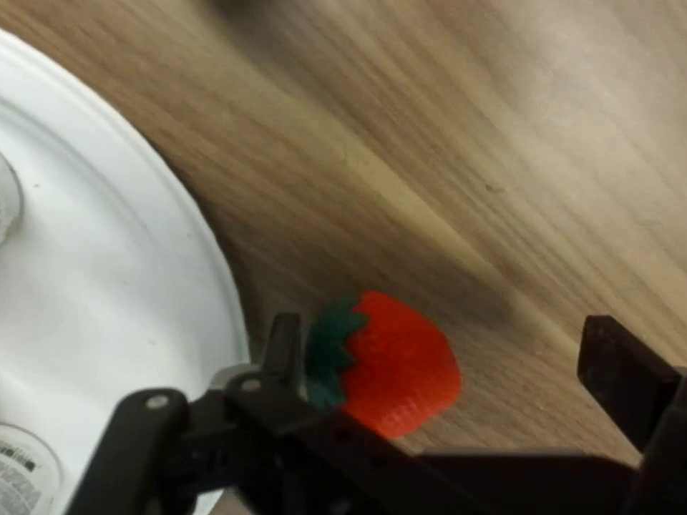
- What's the distance to the point at [648, 333] from the camera position (centimeters)?
- 19.3 centimetres
- Which is the more distant of the point at [442, 444] and the point at [309, 224]?
- the point at [442, 444]
- I'd like to know the distance between the point at [648, 333] and the point at [309, 224]. (Unit: centimeters)
- 13.1 centimetres
- Who's farther from the camera here, the point at [463, 290] or the point at [202, 288]?
- the point at [463, 290]
- If I'm looking through this camera, how far away is the point at [645, 174] (centimeters)?
- 17.4 centimetres
- Find the distance between the point at [507, 102] and the camera. (Unit: centimeters)
- 16.4 centimetres
- What's the length of the vector from the point at [507, 102] to the point at [442, 444] (centimeters)?
- 12.9 centimetres
